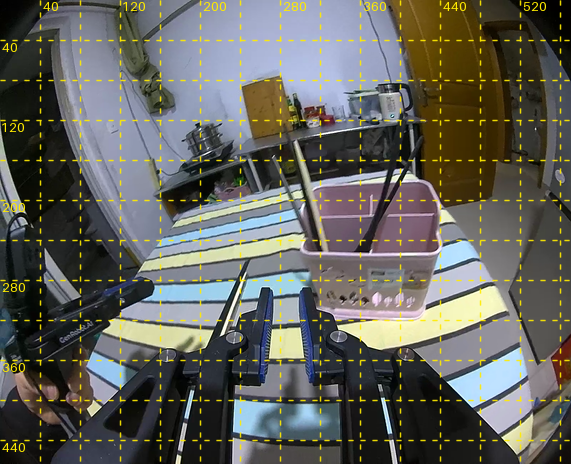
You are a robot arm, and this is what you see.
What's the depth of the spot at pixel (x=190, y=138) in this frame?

That's 1286 millimeters.

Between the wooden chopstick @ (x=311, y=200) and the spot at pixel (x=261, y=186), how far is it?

Roughly 1192 millimeters in a straight line.

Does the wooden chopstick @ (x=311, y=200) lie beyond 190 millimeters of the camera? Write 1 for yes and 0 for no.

1

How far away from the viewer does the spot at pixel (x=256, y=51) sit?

Roughly 1154 millimeters.

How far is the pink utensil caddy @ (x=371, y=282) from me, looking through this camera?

Its depth is about 217 millimeters.

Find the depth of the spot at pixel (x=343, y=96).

Looks like 1317 millimeters.

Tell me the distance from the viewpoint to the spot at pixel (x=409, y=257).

Maybe 179 millimeters.

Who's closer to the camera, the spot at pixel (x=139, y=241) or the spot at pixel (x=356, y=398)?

The spot at pixel (x=356, y=398), I think.

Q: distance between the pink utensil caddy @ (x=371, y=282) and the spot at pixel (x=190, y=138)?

1487 millimeters

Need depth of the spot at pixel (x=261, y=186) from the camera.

Around 1380 millimeters.

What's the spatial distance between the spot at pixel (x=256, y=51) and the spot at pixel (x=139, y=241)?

1589 millimeters

